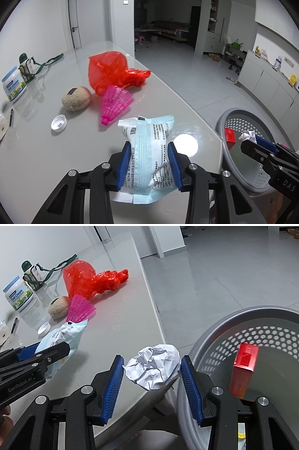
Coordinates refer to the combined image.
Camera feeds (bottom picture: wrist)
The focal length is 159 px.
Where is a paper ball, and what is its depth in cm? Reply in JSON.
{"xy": [153, 366], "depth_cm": 10.9}
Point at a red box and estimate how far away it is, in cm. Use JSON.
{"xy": [244, 370], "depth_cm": 20.5}
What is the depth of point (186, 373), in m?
0.10
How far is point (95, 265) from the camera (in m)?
0.56
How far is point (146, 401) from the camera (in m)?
0.16
